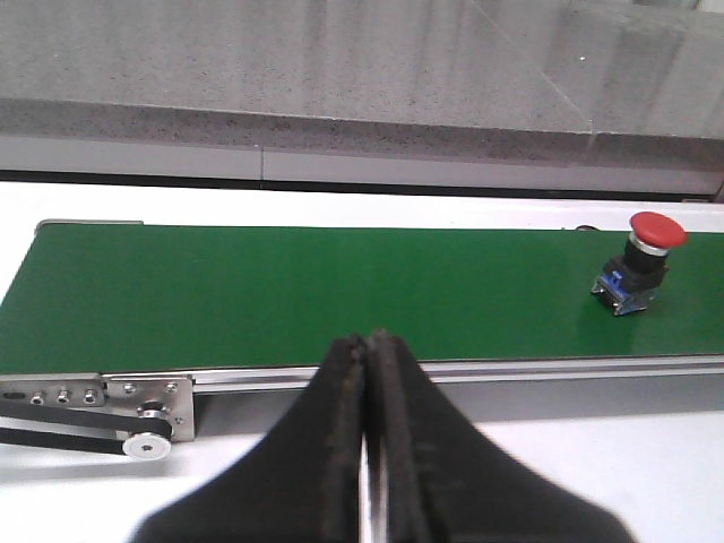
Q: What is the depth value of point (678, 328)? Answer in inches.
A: About 17 inches from the camera.
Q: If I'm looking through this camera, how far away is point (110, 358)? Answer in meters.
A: Estimated at 0.34 meters.
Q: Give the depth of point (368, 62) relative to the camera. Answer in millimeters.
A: Close to 719 millimeters.
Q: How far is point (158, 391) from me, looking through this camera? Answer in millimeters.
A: Approximately 345 millimeters.
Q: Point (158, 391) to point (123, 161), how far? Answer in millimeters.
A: Roughly 334 millimeters.
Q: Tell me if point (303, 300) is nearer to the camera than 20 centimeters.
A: No.
